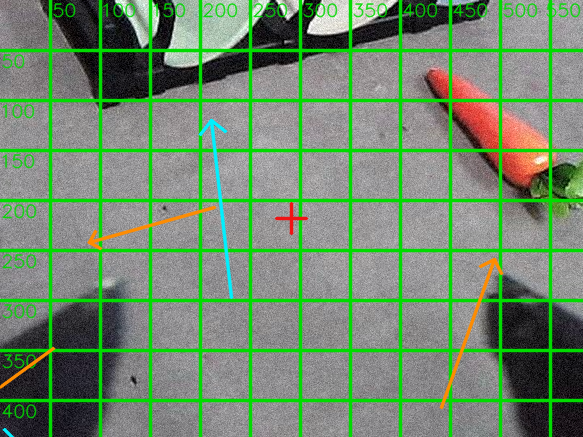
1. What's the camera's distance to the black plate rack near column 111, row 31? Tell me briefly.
The camera is 48.3 cm from the black plate rack near column 111, row 31.
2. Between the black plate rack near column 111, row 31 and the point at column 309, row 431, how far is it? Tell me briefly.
Close to 28.1 cm.
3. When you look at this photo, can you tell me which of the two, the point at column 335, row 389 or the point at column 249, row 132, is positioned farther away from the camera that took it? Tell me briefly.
The point at column 249, row 132 lies farther out.
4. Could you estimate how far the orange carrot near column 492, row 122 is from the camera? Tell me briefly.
I'd estimate 59.1 cm.
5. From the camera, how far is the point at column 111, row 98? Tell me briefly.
The point at column 111, row 98 sits about 53.4 cm away.
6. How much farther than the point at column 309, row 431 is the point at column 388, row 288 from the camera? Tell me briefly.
About 7.0 cm further away.
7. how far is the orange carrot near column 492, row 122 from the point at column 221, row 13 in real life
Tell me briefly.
I get 23.5 cm.
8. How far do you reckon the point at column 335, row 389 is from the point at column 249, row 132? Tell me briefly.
That's roughly 20.6 cm.
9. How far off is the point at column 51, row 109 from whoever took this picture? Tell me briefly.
52.5 cm from the camera.
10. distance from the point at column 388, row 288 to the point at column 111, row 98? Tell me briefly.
Roughly 24.1 cm.
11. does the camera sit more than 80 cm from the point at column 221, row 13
No
